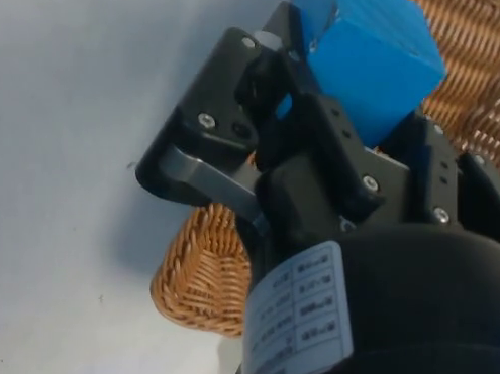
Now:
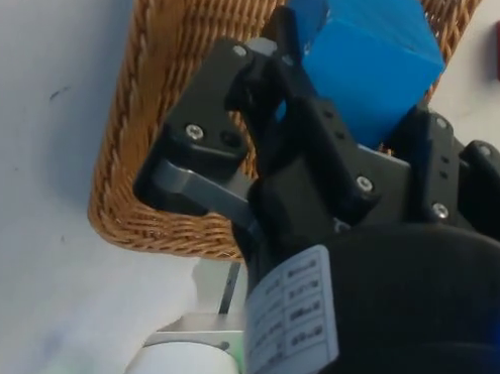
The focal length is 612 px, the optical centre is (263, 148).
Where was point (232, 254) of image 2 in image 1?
hidden
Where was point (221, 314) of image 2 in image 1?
out of view
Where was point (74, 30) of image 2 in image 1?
[166, 108]
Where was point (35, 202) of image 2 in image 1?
[84, 260]
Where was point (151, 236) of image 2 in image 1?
[202, 314]
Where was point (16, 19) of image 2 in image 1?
[116, 91]
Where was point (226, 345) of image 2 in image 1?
out of view
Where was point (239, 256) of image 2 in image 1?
hidden
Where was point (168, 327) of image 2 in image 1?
out of view
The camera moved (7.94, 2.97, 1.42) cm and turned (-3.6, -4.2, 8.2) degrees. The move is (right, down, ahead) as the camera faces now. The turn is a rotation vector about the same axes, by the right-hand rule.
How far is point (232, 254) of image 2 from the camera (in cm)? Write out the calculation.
In image 1: hidden, so can't triangulate
Estimated depth ≈ 42.6 cm
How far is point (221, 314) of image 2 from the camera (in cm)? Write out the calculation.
In image 1: out of view, so can't triangulate
Estimated depth ≈ 55.3 cm
